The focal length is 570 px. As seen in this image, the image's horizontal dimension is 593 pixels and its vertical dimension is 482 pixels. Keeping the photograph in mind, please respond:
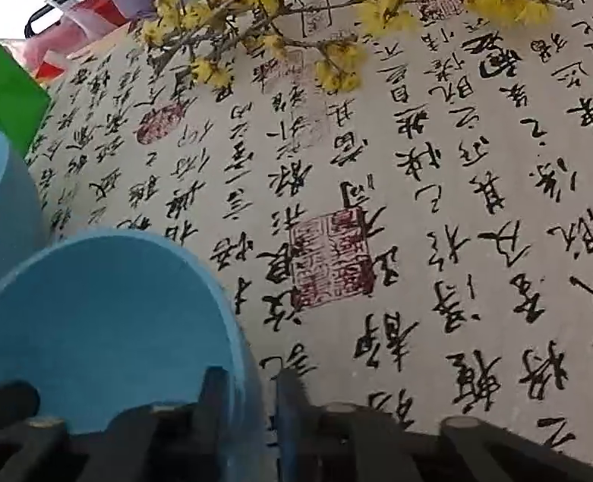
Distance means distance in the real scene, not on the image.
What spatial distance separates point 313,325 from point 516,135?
127 millimetres

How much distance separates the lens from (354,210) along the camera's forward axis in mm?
262

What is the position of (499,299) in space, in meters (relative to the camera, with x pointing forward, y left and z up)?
(0.207, -0.078, -0.022)

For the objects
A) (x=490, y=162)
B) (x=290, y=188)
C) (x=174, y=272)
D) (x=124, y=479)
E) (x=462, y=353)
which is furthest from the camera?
(x=290, y=188)

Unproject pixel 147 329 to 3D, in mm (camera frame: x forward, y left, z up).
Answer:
(191, 52, -31)

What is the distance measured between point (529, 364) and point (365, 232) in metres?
0.097

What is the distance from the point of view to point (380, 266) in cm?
23.9

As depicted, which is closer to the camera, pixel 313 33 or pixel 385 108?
pixel 385 108

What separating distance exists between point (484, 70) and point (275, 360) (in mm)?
183

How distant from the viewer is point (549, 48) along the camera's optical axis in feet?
0.873

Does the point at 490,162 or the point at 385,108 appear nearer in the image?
the point at 490,162

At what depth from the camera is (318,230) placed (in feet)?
0.869

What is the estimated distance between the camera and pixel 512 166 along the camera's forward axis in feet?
0.780

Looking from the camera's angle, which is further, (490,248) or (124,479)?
(490,248)

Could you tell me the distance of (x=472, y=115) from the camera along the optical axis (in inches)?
10.38

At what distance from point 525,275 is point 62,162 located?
350mm

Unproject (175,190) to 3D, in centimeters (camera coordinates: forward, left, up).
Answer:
(33.0, 7.2, 3.0)

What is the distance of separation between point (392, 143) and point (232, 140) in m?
0.103

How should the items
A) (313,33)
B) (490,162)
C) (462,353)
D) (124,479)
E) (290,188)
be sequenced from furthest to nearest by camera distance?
1. (313,33)
2. (290,188)
3. (490,162)
4. (462,353)
5. (124,479)

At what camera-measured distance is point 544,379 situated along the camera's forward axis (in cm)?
18.2

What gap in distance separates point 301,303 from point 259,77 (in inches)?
7.02

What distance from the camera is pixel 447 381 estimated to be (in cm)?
19.8

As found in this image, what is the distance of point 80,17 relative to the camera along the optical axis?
1180 mm
